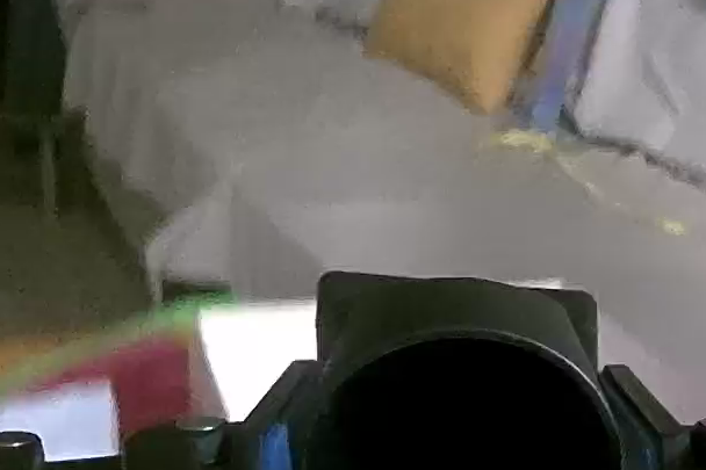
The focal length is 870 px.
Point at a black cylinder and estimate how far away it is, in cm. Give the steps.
Pixel: (455, 449)
Edges: (305, 431), (619, 446)
Apparent size = √((619 - 305)² + (446 - 431)²) = 314 px
True size ≈ 4.5 cm
Depth = focal length · true size / apparent size = 870 · 4.5 / 314 = 12.5 cm
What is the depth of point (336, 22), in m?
1.972
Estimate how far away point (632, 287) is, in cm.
80.3
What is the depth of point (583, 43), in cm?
137.2
